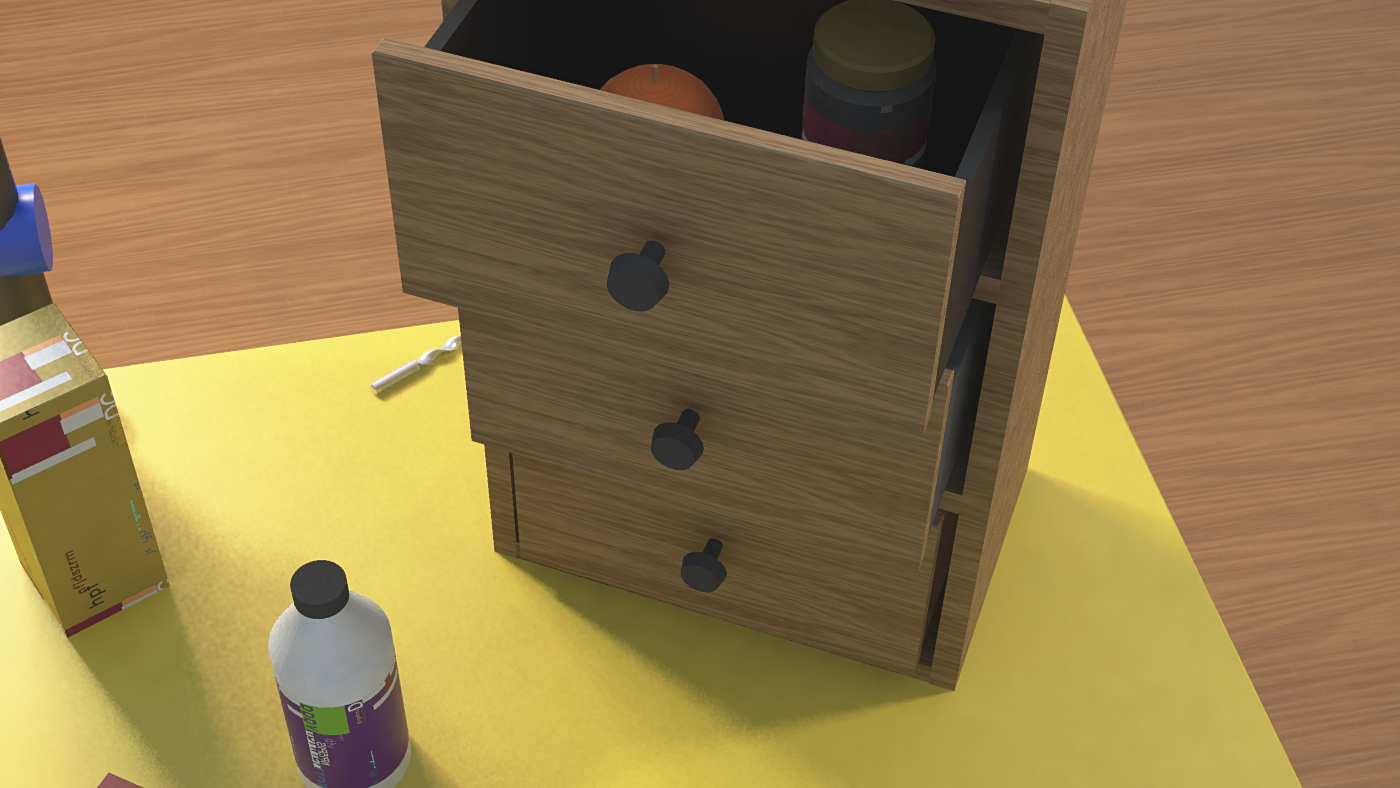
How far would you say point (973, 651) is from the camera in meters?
1.249

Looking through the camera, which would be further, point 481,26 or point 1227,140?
point 1227,140

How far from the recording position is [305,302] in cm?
240.0

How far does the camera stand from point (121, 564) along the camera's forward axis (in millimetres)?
1232

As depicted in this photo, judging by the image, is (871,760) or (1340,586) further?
(1340,586)

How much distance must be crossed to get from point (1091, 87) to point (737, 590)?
39.4 centimetres

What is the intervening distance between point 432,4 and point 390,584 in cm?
167.9

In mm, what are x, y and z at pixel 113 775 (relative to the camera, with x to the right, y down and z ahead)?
(-336, 219, 1139)

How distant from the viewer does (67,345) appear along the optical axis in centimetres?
114.2

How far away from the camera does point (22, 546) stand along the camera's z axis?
122.5 cm

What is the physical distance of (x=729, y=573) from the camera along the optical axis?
120.4 cm

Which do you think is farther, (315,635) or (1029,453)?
(1029,453)

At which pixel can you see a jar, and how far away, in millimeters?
(871, 81), 930 millimeters

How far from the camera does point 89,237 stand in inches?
97.27

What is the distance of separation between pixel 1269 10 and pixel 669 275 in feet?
7.106

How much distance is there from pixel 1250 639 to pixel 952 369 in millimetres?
1207

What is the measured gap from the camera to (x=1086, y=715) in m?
1.218

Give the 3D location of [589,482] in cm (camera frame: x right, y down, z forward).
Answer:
(-6.6, 5.3, 118.9)
